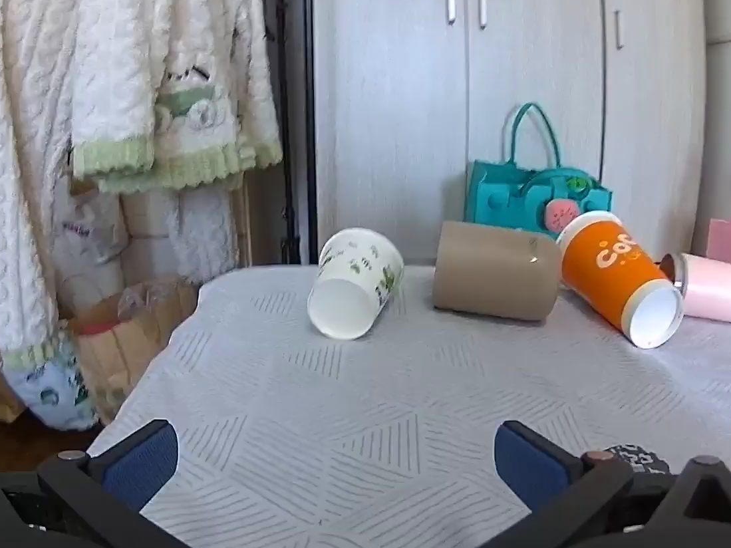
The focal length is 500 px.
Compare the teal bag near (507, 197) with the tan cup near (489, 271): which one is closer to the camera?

the tan cup

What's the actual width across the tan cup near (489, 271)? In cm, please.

7.4 centimetres

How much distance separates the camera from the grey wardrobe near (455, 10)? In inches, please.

36.8 inches

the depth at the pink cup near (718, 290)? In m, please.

0.387 metres

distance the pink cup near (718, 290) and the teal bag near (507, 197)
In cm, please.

54.9 centimetres

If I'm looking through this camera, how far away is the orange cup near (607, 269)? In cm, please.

38.8 centimetres

